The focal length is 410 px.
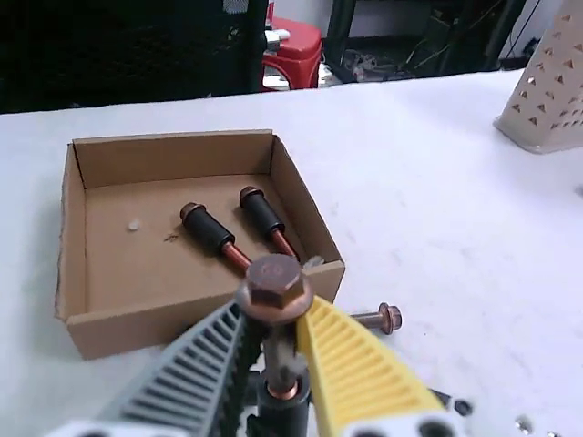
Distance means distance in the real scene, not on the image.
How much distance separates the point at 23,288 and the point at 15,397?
74 millimetres

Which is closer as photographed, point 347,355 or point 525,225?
point 347,355

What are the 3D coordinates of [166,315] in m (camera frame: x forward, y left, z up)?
(0.248, 0.075, -0.058)

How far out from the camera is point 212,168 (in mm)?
374

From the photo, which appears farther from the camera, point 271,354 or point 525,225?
point 525,225

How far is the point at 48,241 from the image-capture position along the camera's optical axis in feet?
1.010

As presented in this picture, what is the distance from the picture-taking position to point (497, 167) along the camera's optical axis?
17.18 inches

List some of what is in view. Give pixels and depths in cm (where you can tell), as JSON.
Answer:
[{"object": "beige perforated holder", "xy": [547, 91]}, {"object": "upright copper bolt", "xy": [275, 283], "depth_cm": 11.3}, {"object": "red stool", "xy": [296, 59]}, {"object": "black mesh panel", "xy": [119, 46]}]

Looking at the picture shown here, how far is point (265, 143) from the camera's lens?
37.1 centimetres

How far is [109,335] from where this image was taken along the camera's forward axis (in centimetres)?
24.3

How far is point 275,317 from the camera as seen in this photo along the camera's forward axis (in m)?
0.112

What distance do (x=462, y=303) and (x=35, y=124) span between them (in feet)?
1.355

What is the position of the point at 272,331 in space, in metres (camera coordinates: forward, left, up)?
(0.116, 0.005, -0.032)

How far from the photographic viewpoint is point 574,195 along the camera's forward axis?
419 millimetres

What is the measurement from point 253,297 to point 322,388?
3.5 centimetres

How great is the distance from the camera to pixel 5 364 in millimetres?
245

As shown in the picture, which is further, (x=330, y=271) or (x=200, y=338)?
(x=330, y=271)

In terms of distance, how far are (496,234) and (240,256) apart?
0.226 m
